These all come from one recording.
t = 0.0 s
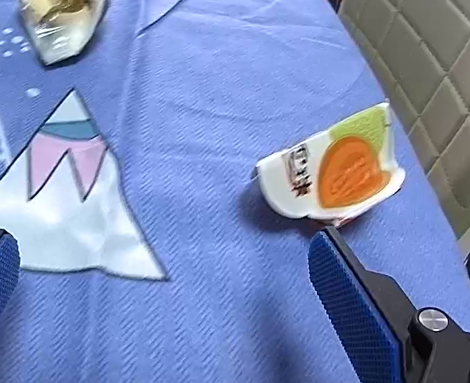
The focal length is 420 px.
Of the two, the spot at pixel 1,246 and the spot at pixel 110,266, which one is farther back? The spot at pixel 110,266
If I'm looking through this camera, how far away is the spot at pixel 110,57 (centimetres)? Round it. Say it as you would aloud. Twenty-two centimetres
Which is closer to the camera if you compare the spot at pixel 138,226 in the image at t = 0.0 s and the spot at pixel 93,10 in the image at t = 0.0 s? The spot at pixel 138,226 in the image at t = 0.0 s
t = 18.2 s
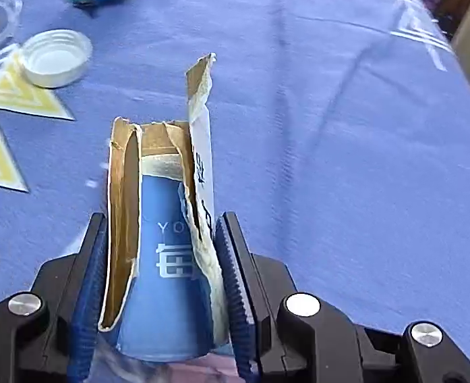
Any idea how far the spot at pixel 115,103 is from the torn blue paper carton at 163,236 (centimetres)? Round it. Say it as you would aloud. Twelve centimetres
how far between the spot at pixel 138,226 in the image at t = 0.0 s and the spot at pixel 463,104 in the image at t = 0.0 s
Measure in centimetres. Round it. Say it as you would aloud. Thirty-six centimetres
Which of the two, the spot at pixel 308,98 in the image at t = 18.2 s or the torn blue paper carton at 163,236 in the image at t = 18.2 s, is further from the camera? The spot at pixel 308,98 in the image at t = 18.2 s
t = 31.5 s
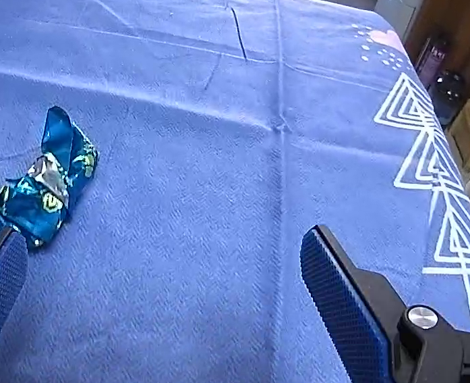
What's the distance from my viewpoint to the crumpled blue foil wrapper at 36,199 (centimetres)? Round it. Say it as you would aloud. Seventeen centimetres
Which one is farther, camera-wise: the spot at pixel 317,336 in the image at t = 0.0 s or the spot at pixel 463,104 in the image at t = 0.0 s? The spot at pixel 463,104 in the image at t = 0.0 s
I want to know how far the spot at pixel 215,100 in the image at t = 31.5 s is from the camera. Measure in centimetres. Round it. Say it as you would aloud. Twenty-seven centimetres
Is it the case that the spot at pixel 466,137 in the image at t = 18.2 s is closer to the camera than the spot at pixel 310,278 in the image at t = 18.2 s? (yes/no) No
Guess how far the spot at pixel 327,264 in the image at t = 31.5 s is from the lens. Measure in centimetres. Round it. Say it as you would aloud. Eleven centimetres
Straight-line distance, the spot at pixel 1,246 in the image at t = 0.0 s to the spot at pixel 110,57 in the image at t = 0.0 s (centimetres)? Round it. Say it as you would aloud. Fifteen centimetres
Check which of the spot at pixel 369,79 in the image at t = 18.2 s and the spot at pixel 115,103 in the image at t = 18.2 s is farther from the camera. The spot at pixel 369,79 in the image at t = 18.2 s
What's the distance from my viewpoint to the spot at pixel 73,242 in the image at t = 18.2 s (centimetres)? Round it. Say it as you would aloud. Sixteen centimetres
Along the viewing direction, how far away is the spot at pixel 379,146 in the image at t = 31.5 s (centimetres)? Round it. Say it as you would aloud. Twenty-eight centimetres
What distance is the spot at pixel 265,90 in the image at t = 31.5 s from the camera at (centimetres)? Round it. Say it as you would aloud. Twenty-nine centimetres
